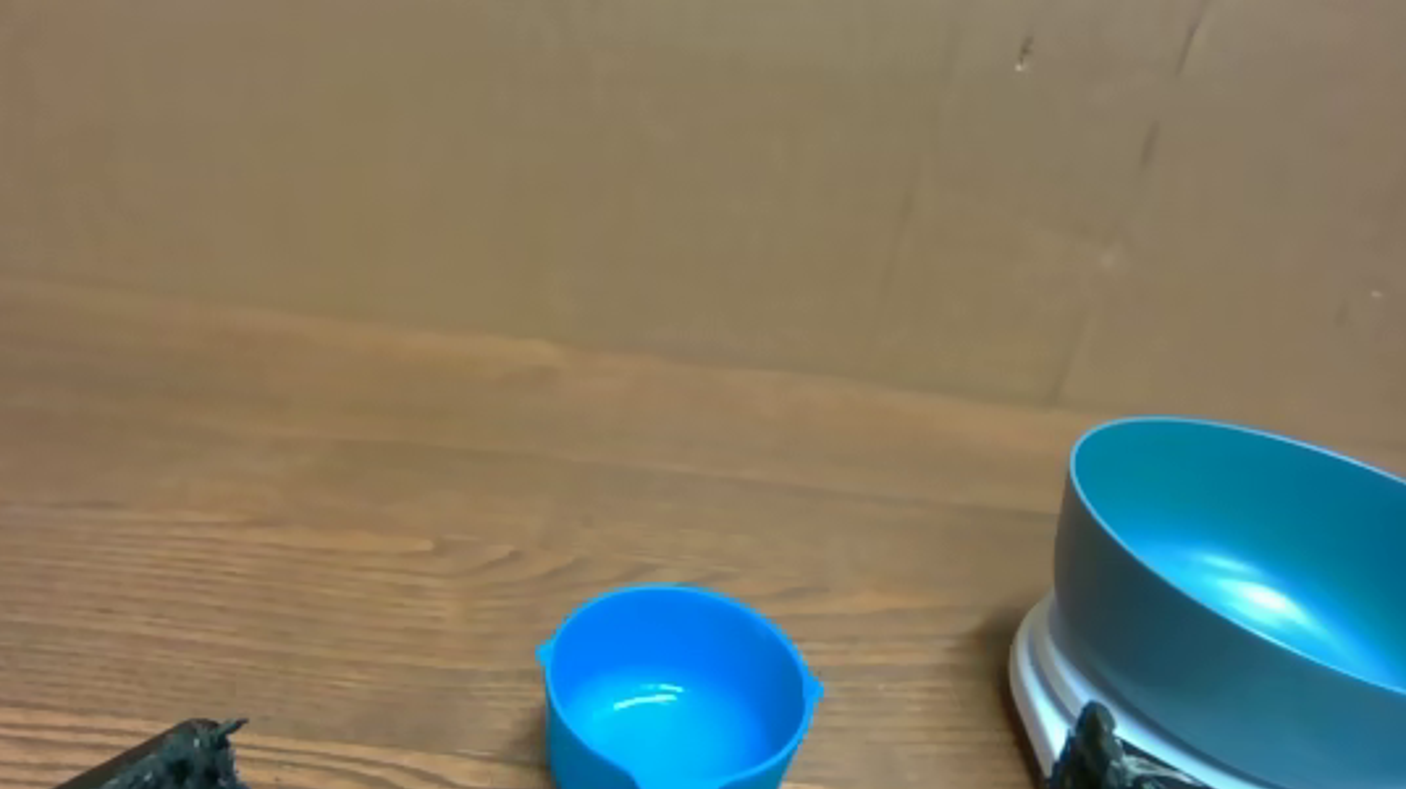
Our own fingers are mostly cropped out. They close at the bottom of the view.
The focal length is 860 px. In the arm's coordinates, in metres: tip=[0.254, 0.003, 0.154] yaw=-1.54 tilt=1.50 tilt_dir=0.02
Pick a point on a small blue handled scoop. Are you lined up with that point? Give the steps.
Small blue handled scoop: at (675, 722)
Where the gripper would land if lowered vertically: below the image
Gap right in the image ≈ 0.030 m
Gap up in the image ≈ 0.160 m
Image right, in the arm's axes = (cos(yaw), sin(yaw)) = (cos(-1.54), sin(-1.54)) = (0.031, -1.000)
Image up, in the arm's axes = (-sin(yaw), cos(yaw)) = (1.000, 0.031)
Move = gap right × image right + gap up × image up = 0.030 × (0.031, -1.000) + 0.160 × (1.000, 0.031) = (0.161, -0.025) m
Target = tip + move = (0.254, 0.003) + (0.161, -0.025) = (0.415, -0.022) m
Length of the move = √(0.161² + (-0.025)²) = 0.163 m
Lined up (within 0.02 m)? 0.163 ≥ 0.02, so no
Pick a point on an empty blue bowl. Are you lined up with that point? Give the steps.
Empty blue bowl: at (1286, 598)
Where the gripper would land if lowered vertically: below the image
Gap right in the image ≈ 0.284 m
Gap up in the image ≈ 0.214 m
Image right, in the arm's axes = (cos(yaw), sin(yaw)) = (cos(-1.54), sin(-1.54)) = (0.031, -1.000)
Image up, in the arm's axes = (-sin(yaw), cos(yaw)) = (1.000, 0.031)
Move = gap right × image right + gap up × image up = 0.284 × (0.031, -1.000) + 0.214 × (1.000, 0.031) = (0.223, -0.277) m
Target = tip + move = (0.254, 0.003) + (0.223, -0.277) = (0.477, -0.274) m
Length of the move = √(0.223² + (-0.277)²) = 0.356 m
Lined up (within 0.02 m)? 0.356 ≥ 0.02, so no
